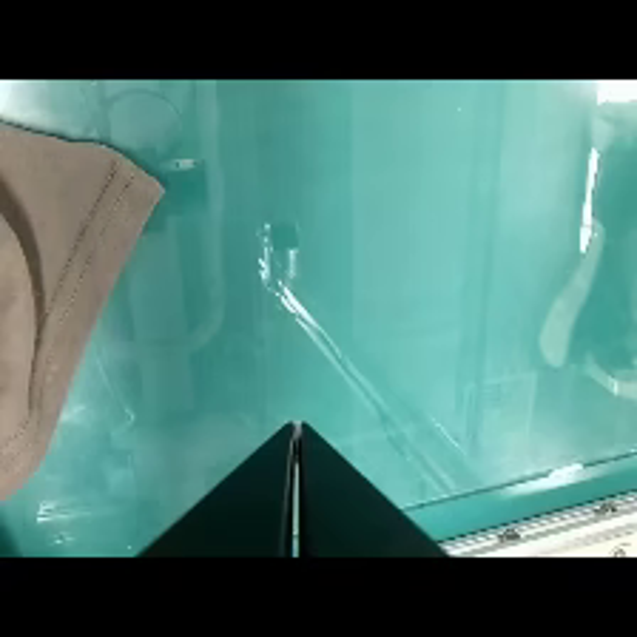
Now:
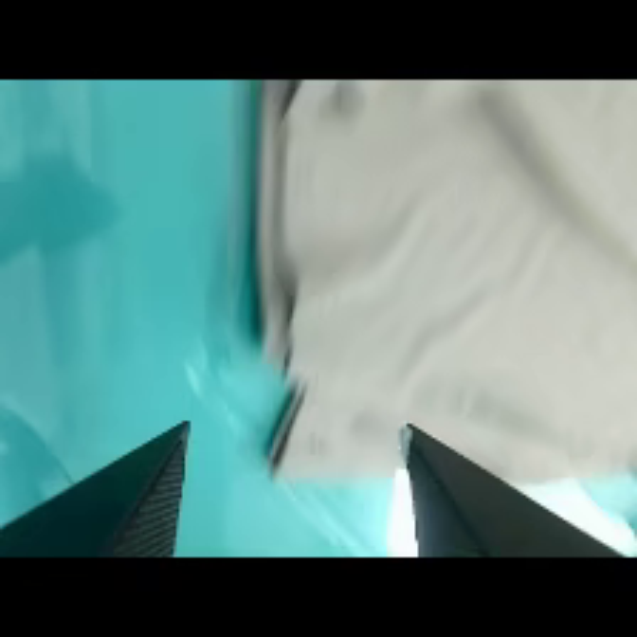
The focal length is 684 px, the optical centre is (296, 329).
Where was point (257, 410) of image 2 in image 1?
out of view
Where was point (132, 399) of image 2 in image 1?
out of view
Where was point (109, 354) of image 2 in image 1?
out of view
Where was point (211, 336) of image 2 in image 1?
out of view
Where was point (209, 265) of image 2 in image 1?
out of view
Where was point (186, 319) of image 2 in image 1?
out of view
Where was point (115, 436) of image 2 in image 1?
out of view
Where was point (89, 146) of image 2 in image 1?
out of view
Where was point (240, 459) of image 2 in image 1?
out of view
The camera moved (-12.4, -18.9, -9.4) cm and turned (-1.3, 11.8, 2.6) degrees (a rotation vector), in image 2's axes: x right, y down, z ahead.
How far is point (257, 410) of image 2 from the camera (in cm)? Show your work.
Same point in image 1: out of view, so can't triangulate
Depth ≈ 31.8 cm
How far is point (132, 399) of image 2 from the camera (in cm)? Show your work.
Same point in image 1: out of view, so can't triangulate
Depth ≈ 28.6 cm
